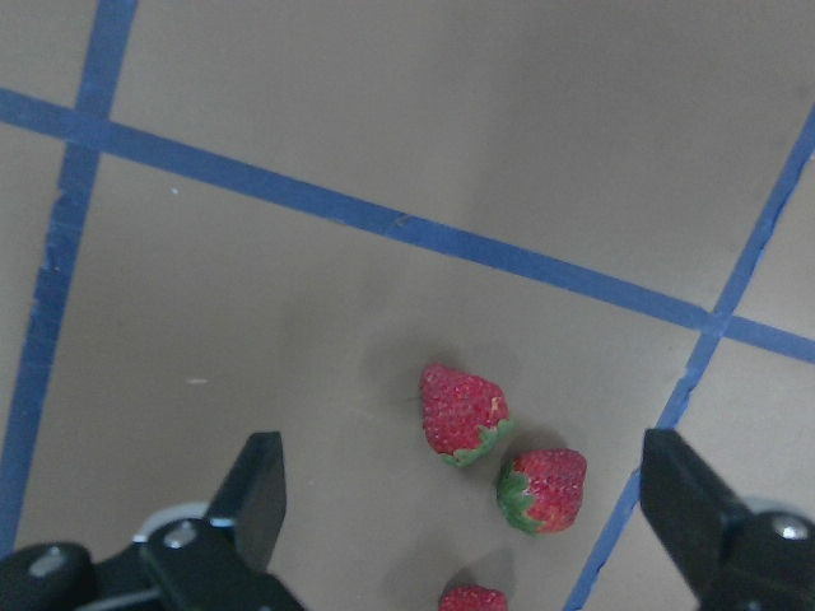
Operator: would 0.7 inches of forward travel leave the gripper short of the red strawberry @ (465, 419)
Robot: yes
